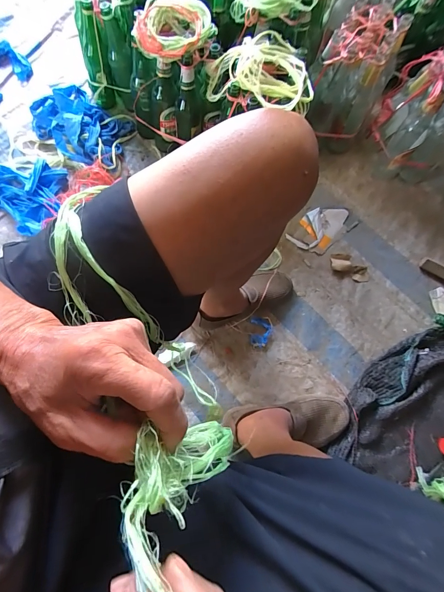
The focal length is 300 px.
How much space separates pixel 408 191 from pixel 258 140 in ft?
2.970

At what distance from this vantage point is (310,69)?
0.845 metres

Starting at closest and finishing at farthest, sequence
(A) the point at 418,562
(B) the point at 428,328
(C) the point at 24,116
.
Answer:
(A) the point at 418,562
(B) the point at 428,328
(C) the point at 24,116

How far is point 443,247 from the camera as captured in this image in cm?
94.0

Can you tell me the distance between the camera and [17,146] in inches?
35.88

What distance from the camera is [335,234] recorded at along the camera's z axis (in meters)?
0.896

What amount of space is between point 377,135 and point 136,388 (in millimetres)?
1056

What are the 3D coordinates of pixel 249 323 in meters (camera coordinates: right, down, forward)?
(0.063, 0.068, 0.771)

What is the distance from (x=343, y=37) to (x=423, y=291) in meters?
0.668

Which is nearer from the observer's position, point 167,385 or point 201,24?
point 167,385

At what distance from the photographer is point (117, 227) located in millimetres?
275

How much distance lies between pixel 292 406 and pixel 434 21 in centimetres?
119.2

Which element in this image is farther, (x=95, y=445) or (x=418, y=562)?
(x=418, y=562)

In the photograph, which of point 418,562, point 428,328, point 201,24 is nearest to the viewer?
point 418,562

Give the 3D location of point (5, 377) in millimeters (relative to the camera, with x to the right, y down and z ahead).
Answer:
(-147, 55, 194)

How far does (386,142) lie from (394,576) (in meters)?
1.028

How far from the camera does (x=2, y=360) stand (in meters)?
0.197

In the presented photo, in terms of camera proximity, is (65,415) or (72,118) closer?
(65,415)

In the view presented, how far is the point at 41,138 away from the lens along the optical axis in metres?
0.909

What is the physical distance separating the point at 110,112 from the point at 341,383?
106.1 cm

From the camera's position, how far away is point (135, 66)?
30.75 inches

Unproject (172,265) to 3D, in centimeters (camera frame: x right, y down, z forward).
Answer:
(-5.2, -3.1, 30.5)

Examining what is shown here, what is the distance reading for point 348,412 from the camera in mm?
713
